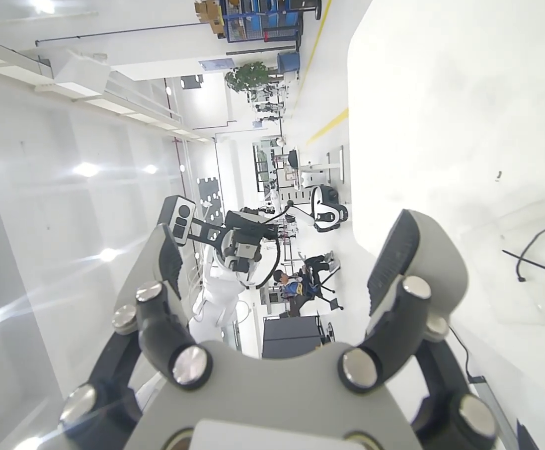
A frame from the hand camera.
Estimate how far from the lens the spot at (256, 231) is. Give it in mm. 303 millimeters
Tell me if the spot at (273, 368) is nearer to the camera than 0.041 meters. no
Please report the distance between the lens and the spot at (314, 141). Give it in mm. 4052 millimeters
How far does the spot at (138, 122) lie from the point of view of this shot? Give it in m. 6.094 meters
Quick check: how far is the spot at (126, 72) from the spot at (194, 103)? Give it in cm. 237.4 centimeters
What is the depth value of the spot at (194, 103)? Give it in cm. 678.8 centimeters
